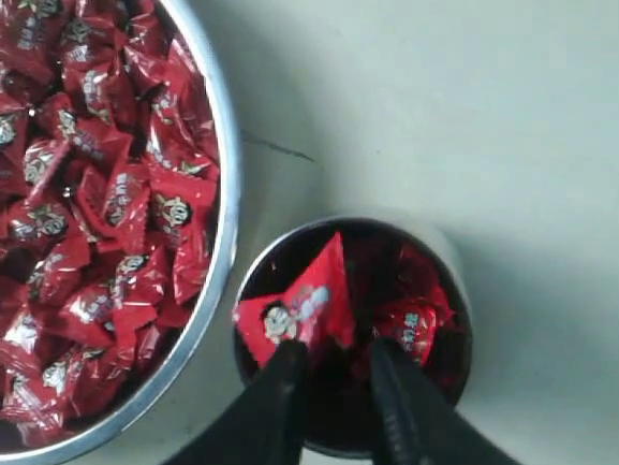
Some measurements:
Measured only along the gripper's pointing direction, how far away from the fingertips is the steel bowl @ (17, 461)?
I'd say 6.6 cm.

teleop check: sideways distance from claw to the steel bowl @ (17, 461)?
Should be 12.7 cm to the left.

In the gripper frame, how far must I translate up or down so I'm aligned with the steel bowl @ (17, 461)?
About 8.5 cm down.

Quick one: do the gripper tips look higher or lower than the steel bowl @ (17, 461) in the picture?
The gripper tips are higher in the picture.

